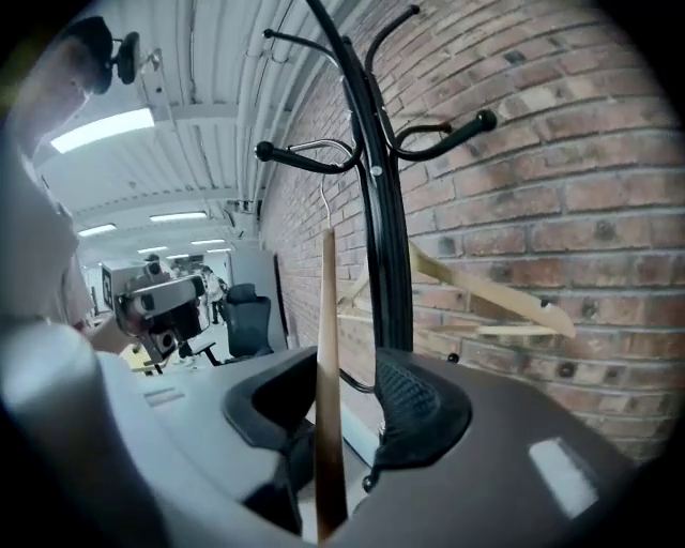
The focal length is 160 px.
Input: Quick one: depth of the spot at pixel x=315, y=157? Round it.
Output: approx. 72 cm
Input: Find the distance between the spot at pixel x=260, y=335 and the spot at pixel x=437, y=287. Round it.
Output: approx. 143 cm
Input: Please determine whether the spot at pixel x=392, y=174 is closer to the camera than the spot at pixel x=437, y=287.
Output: yes
